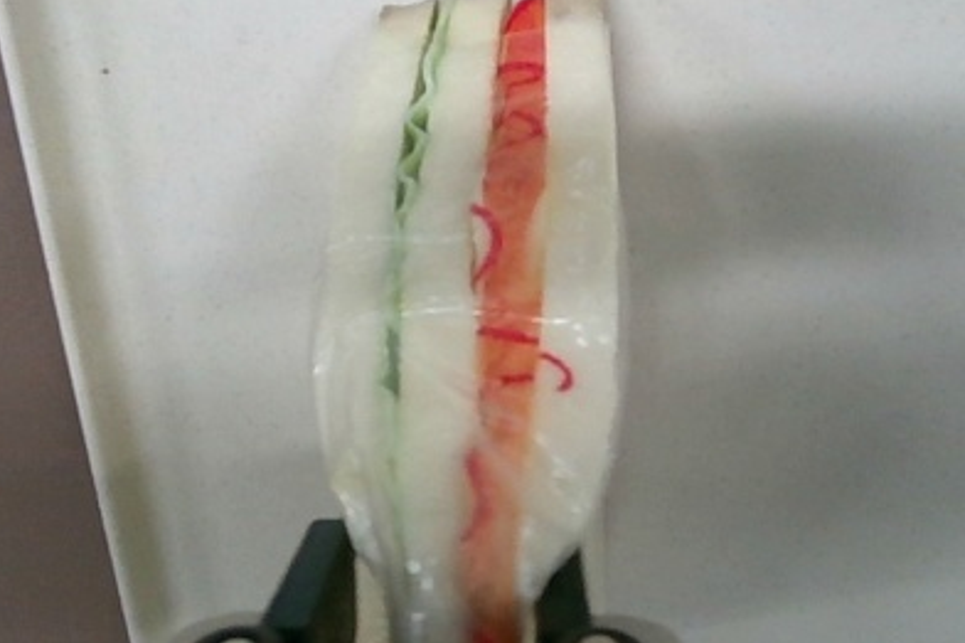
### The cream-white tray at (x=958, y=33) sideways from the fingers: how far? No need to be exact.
10 cm to the right

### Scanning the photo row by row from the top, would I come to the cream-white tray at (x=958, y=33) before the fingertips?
yes

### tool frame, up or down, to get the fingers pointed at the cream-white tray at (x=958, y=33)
up

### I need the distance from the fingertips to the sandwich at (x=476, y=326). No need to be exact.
5 cm

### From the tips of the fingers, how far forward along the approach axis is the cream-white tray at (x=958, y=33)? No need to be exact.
5 cm

